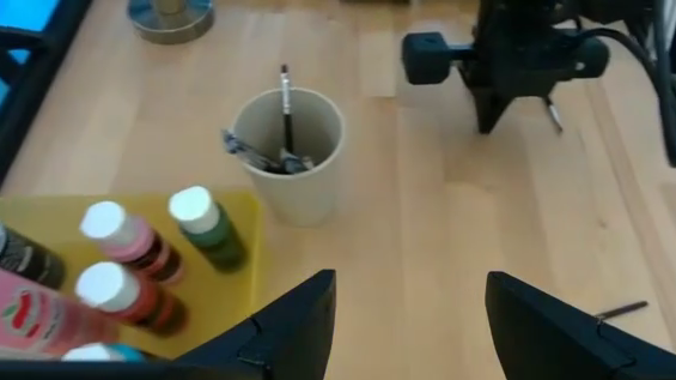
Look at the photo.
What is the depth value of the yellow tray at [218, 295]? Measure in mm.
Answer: It's 332 millimetres away.
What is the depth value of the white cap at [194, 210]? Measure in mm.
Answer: It's 255 millimetres away.
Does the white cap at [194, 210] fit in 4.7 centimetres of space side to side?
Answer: yes
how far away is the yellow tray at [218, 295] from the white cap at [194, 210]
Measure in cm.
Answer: 10.6 centimetres or so.
